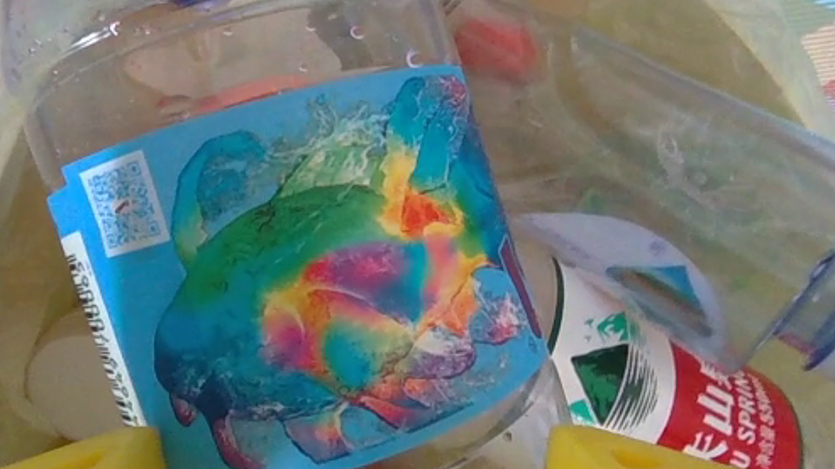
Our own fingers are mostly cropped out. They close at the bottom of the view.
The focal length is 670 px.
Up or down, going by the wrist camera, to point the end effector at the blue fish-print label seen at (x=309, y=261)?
Up, in the image.
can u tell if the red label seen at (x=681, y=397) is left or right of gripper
Should be right.
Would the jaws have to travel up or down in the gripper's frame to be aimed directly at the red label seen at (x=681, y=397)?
You'd move down.
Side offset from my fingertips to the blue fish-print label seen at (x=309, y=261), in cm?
Probably 0.6cm to the left.
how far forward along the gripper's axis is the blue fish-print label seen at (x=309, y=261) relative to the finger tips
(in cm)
About 0.7cm, forward only.
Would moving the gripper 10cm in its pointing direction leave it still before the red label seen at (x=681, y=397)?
nope
